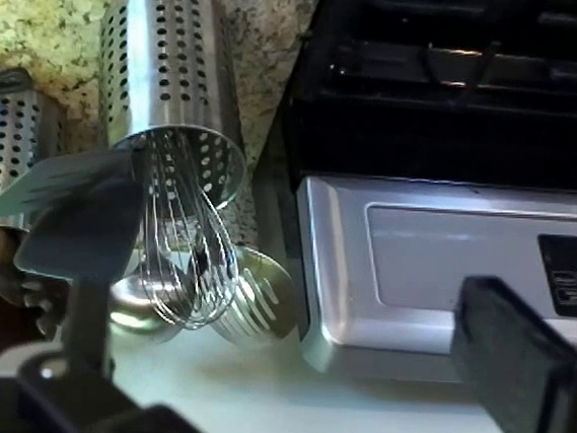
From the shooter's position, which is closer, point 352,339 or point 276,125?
point 352,339

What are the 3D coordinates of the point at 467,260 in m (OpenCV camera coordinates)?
(0.157, 0.040, 0.709)

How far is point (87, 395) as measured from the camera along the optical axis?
10.7 cm

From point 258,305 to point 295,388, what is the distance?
16.1cm

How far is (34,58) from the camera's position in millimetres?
700

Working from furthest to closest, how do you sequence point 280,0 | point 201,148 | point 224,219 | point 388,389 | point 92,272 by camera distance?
point 224,219 > point 388,389 > point 280,0 > point 201,148 > point 92,272

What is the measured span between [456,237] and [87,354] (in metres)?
0.62

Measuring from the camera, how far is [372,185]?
727 millimetres

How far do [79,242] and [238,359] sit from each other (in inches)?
11.72

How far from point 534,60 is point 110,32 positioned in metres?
0.42

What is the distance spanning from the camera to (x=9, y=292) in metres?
0.57

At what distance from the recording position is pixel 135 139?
56.4 centimetres

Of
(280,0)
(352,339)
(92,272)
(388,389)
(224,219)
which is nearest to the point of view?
(92,272)

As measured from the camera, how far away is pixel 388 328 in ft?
2.14

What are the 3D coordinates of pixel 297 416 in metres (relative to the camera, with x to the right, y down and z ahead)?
(0.008, 0.196, 0.736)

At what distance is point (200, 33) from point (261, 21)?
103mm

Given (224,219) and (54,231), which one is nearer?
(54,231)

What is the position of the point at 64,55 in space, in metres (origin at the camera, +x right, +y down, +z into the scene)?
(-0.217, -0.158, 0.704)

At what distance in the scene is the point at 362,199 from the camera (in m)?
0.71

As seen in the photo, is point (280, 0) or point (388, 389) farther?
point (388, 389)

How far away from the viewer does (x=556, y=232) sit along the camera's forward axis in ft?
2.48

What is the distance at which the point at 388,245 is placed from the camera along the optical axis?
694 mm

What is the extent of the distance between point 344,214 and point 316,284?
76mm
